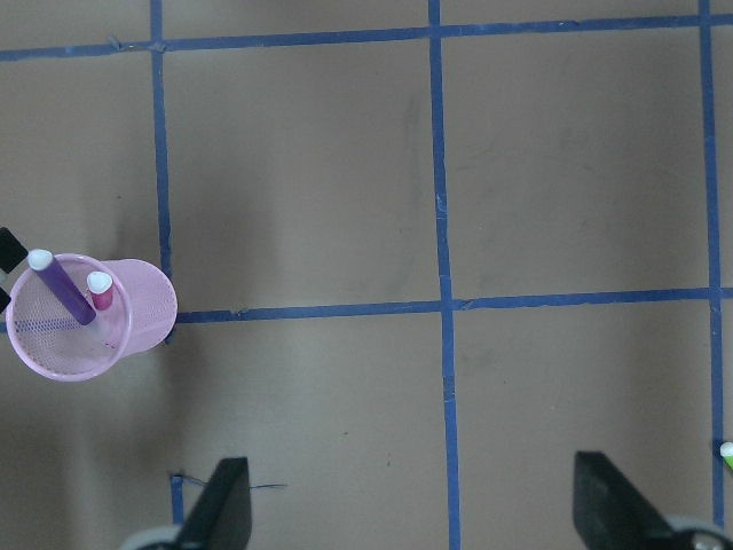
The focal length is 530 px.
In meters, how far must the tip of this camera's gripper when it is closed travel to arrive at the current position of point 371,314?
0.313

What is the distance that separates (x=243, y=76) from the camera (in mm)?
466

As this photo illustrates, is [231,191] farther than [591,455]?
Yes

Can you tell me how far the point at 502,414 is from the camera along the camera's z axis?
47.4 cm

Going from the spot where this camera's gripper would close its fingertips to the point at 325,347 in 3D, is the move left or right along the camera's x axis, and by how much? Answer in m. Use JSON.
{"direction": "left", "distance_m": 0.050}

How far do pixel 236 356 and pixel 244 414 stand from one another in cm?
5.2

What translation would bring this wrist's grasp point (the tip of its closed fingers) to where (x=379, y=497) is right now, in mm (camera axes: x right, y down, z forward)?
(-2, 142, 316)

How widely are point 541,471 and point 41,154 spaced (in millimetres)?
525

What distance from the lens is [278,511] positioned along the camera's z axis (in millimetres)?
477

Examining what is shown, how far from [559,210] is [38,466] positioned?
51.8 cm

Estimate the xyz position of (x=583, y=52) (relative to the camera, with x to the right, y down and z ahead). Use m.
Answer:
(0.188, -0.195, 0.465)

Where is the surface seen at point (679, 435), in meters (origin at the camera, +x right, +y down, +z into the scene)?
(0.277, 0.144, 0.473)

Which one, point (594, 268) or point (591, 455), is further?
point (594, 268)

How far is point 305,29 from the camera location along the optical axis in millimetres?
465

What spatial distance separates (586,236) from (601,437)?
0.179m

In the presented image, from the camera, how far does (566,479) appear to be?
475 millimetres

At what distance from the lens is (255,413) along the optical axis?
0.474 metres

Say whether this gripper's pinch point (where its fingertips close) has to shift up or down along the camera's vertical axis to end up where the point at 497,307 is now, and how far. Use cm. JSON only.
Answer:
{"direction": "up", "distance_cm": 2.9}

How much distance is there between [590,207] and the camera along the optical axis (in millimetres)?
468

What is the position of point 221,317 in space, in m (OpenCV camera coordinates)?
(-0.130, 0.038, 0.472)

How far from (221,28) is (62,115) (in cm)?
16.0

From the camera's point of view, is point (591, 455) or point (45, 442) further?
point (45, 442)

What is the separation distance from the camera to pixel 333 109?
467 mm

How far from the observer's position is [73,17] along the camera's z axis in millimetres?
465

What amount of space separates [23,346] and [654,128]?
1.754ft
